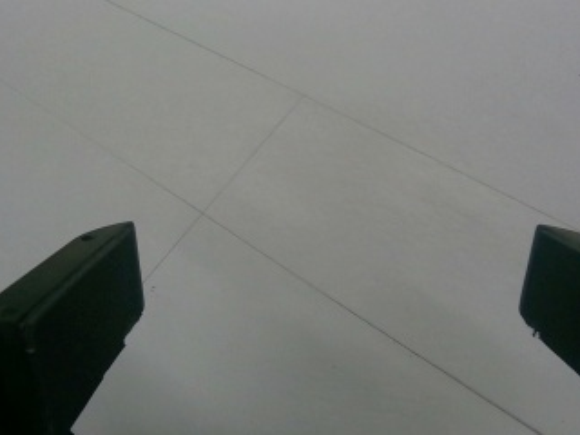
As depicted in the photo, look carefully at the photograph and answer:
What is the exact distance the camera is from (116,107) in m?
0.242

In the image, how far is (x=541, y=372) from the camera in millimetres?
164

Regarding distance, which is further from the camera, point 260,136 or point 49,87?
point 49,87

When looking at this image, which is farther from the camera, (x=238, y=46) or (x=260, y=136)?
(x=238, y=46)

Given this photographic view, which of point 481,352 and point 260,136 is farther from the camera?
point 260,136

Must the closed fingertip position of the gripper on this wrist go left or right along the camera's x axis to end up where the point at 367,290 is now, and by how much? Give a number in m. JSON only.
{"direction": "right", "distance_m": 0.026}

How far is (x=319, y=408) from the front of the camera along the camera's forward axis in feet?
0.540

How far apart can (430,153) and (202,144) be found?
0.127 metres

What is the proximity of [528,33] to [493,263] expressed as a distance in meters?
0.158

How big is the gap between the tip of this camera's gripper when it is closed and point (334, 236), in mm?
85

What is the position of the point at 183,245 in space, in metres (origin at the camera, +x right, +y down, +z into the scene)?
(-0.054, 0.014, 0.200)

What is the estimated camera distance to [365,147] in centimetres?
21.6

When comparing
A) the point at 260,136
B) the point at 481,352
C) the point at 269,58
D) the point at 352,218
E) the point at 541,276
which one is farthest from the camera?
the point at 269,58

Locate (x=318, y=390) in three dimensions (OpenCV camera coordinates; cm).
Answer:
(1.2, 7.4, 16.8)

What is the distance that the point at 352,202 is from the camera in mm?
203

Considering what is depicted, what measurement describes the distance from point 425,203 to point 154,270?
14.0 cm

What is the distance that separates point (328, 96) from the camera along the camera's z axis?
0.765ft

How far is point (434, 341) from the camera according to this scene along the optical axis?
6.78 inches

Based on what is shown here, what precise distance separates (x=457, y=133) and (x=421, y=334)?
0.368 ft

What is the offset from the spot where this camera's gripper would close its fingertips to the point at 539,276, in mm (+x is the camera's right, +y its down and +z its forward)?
(45, 6, -27)

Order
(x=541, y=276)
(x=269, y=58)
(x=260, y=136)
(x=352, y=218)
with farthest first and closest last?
(x=269, y=58) > (x=260, y=136) > (x=352, y=218) > (x=541, y=276)

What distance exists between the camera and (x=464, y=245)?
7.45 inches

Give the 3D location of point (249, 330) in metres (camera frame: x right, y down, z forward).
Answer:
(-0.019, 0.052, 0.180)

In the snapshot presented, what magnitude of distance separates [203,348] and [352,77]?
0.572ft

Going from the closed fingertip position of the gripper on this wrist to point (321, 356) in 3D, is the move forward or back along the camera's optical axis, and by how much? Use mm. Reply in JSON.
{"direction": "forward", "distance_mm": 61}

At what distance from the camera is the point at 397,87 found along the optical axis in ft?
0.761
